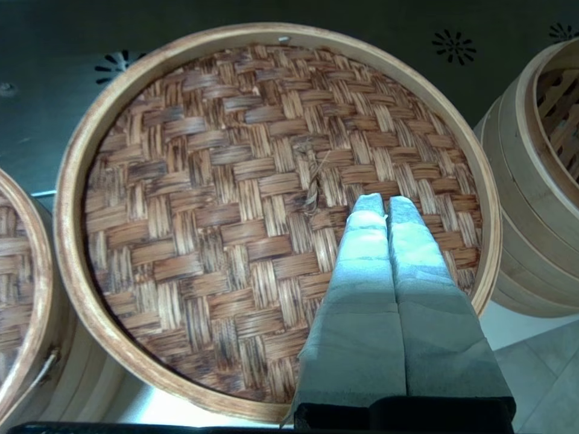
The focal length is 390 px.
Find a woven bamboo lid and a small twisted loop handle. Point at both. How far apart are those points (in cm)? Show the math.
Woven bamboo lid: at (277, 204), depth ≈ 23.0 cm
Small twisted loop handle: at (312, 181), depth ≈ 23.3 cm
Offset across the image ≈ 2.4 cm
Depth offset = 23.3 - 23.0 = 0.3 cm
Total distance = √(offset across the image² + depth offset²) = √(2.4² + 0.3²) = 2.4 cm
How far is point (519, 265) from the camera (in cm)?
40.0
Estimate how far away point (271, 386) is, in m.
0.200
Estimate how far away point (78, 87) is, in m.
0.481
